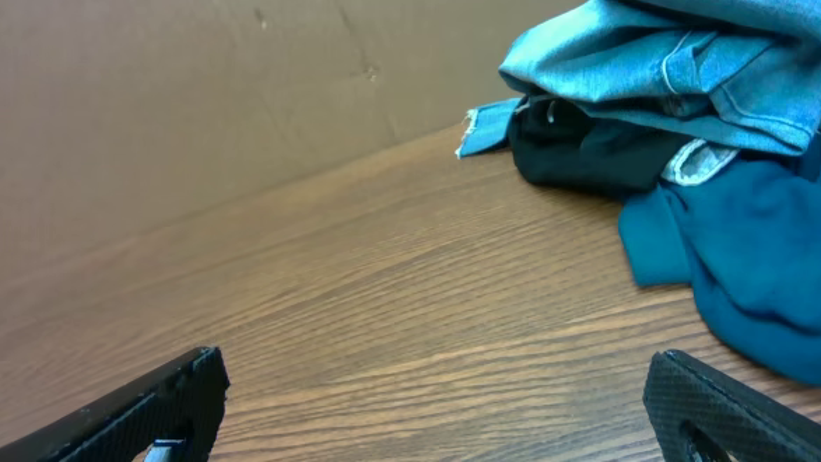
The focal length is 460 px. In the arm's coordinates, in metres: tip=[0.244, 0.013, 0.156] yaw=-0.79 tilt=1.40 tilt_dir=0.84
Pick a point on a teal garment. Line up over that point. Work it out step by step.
Teal garment: at (775, 273)
Where the gripper would land: below the picture
Error right in the picture: about 0.140 m
Error up in the picture: about 0.117 m
Picture right, in the arm's axes = (cos(yaw), sin(yaw)) = (cos(-0.79), sin(-0.79)) = (0.704, -0.710)
Picture up, in the arm's axes = (-sin(yaw), cos(yaw)) = (0.710, 0.704)
Move = error right * picture right + error up * picture up = 0.140 * (0.704, -0.710) + 0.117 * (0.710, 0.704) = (0.182, -0.017) m
Goal = tip + move = (0.244, 0.013) + (0.182, -0.017) = (0.426, -0.004) m
Distance to move = sqrt(0.182^2 + (-0.017)^2) = 0.183 m
Lined up already (within 0.02 m)? 0.183 >= 0.02, so no
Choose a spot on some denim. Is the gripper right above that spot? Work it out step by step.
Denim: at (693, 49)
Where the gripper would land: below the picture
Error right in the picture: about 0.152 m
Error up in the picture: about 0.234 m
Picture right, in the arm's axes = (cos(yaw), sin(yaw)) = (cos(-0.79), sin(-0.79)) = (0.704, -0.710)
Picture up, in the arm's axes = (-sin(yaw), cos(yaw)) = (0.710, 0.704)
Move = error right * picture right + error up * picture up = 0.152 * (0.704, -0.710) + 0.234 * (0.710, 0.704) = (0.273, 0.057) m
Goal = tip + move = (0.244, 0.013) + (0.273, 0.057) = (0.517, 0.070) m
Distance to move = sqrt(0.273^2 + 0.057^2) = 0.279 m
Lined up (within 0.02 m)? 0.279 >= 0.02, so no
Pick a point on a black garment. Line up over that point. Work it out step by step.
Black garment: at (593, 147)
Where the gripper would land: below the picture
Error right in the picture: about 0.087 m
Error up in the picture: about 0.260 m
Picture right, in the arm's axes = (cos(yaw), sin(yaw)) = (cos(-0.79), sin(-0.79)) = (0.704, -0.710)
Picture up, in the arm's axes = (-sin(yaw), cos(yaw)) = (0.710, 0.704)
Move = error right * picture right + error up * picture up = 0.087 * (0.704, -0.710) + 0.260 * (0.710, 0.704) = (0.246, 0.121) m
Goal = tip + move = (0.244, 0.013) + (0.246, 0.121) = (0.490, 0.134) m
Distance to move = sqrt(0.246^2 + 0.121^2) = 0.274 m
Lined up already (within 0.02 m)? 0.274 >= 0.02, so no
